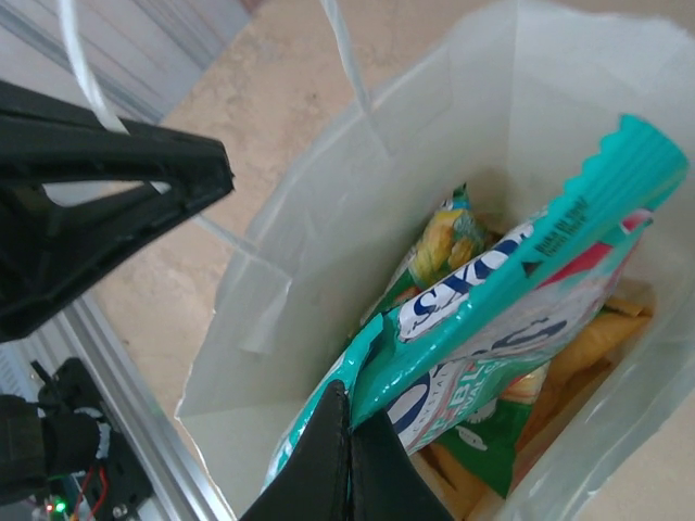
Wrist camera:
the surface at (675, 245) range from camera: 208 mm.
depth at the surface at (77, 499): 468 mm.
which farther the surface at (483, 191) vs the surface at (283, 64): The surface at (283, 64).
